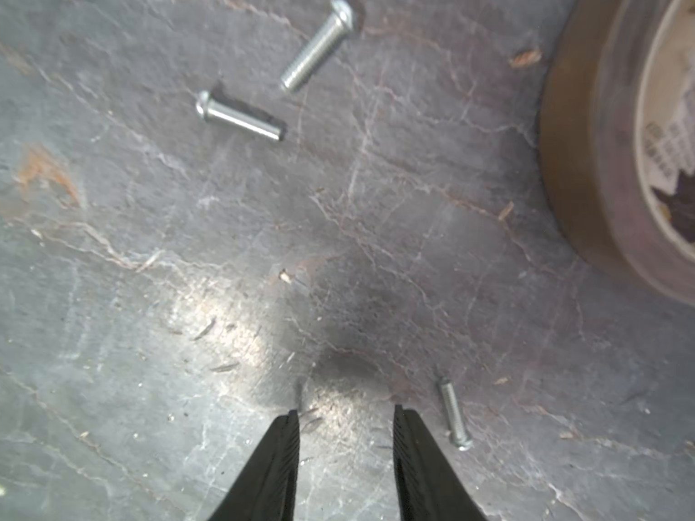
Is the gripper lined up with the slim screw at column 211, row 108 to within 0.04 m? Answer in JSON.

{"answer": false}

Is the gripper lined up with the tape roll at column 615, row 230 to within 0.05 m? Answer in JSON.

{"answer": false}

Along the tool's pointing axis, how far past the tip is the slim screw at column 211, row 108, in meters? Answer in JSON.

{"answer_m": 0.028}

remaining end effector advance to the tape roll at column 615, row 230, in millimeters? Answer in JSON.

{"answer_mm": 10}

